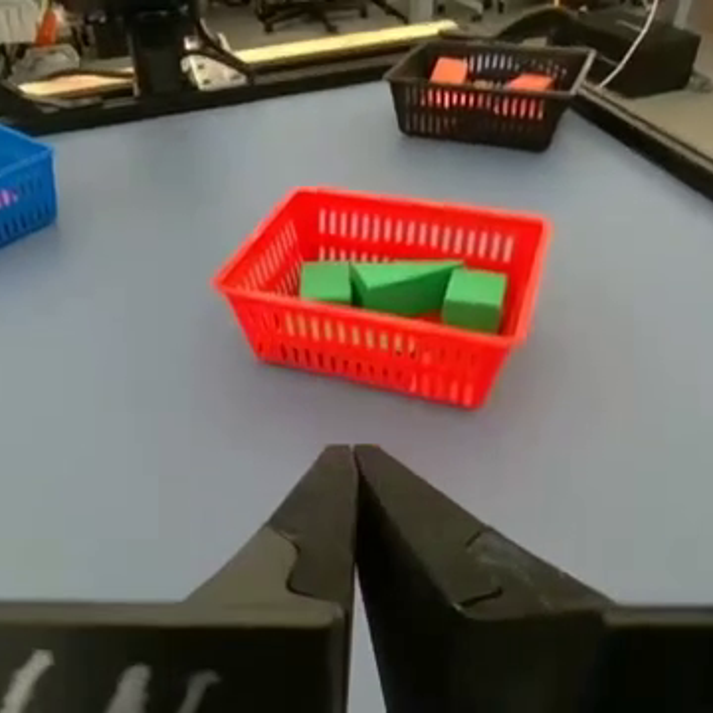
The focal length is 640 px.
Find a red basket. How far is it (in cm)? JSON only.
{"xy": [428, 359], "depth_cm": 29.8}
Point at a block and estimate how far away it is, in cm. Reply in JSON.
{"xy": [476, 286], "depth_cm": 34.2}
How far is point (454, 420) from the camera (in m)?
0.32
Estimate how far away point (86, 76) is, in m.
0.77
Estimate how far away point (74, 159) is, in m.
0.59
